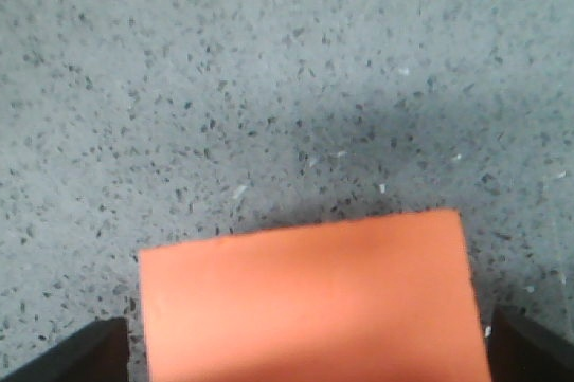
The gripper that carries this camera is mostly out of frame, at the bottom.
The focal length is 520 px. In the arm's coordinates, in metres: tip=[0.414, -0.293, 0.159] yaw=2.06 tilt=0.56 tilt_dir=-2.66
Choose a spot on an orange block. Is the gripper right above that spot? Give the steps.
Orange block: at (320, 378)
Spot straight below the gripper: (303, 380)
Offset right in the picture ~ 0.001 m
Offset up in the picture ~ 0.003 m
Picture right, in the arm's axes = (cos(yaw), sin(yaw)) = (cos(2.06), sin(2.06)) = (-0.470, 0.883)
Picture up, in the arm's axes = (-sin(yaw), cos(yaw)) = (-0.883, -0.470)
Move = offset right * picture right + offset up * picture up = 0.001 * (-0.470, 0.883) + 0.003 * (-0.883, -0.470) = (-0.003, -0.001) m
Goal = tip + move = (0.414, -0.293) + (-0.003, -0.001) = (0.411, -0.294) m
Length of the move = sqrt((-0.003)**2 + (-0.001)**2) = 0.003 m
Lined up (within 0.02 m)? 0.003 < 0.02, so yes
